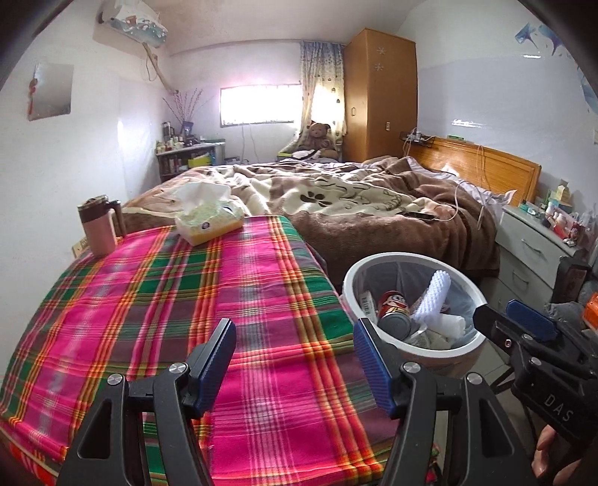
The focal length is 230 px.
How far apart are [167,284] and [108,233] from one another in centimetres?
26.8

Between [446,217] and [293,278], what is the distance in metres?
0.710

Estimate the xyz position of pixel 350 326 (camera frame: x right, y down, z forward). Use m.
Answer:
(0.064, 0.075, 0.262)

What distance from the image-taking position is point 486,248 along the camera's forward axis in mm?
714

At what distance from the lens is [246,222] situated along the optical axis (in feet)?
1.754

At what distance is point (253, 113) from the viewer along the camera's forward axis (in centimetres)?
229.8

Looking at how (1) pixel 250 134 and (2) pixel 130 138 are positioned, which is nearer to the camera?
(2) pixel 130 138

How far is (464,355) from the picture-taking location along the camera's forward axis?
0.203 meters

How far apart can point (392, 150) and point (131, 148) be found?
8.037ft

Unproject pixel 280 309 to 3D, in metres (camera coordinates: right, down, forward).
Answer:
(-0.020, 0.059, 0.289)

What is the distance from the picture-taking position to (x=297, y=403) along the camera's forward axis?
6.95 inches

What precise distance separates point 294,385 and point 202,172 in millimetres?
1588

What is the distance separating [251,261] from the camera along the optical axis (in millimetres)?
385

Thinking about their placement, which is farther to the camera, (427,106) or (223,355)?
(427,106)

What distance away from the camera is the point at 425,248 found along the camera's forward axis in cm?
69.0

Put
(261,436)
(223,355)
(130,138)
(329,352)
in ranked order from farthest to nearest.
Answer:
1. (130,138)
2. (329,352)
3. (261,436)
4. (223,355)

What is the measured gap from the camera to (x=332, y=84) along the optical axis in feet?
6.824

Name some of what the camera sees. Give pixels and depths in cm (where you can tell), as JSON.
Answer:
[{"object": "yellow tissue box", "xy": [209, 221], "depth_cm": 43.1}, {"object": "red cartoon can", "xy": [392, 310], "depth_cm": 29.8}, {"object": "brown blanket", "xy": [355, 202], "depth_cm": 91.0}, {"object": "brown lid", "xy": [93, 211]}, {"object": "white foam net sleeve", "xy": [434, 295]}, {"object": "white round bin", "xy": [409, 349], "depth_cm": 22.0}]
